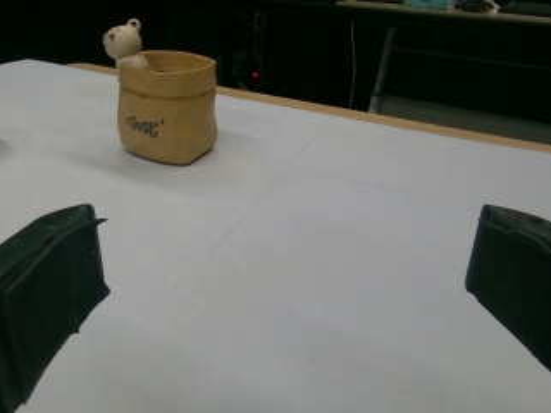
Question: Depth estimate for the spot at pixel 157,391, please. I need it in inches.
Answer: 5.7 in

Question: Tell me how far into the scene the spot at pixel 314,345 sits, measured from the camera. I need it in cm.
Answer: 17.2 cm

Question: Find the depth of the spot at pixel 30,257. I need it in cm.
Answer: 6.1 cm

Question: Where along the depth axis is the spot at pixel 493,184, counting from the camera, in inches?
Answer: 12.7 in

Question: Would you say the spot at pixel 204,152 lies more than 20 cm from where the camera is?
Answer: yes

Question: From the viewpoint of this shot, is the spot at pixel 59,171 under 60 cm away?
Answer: yes

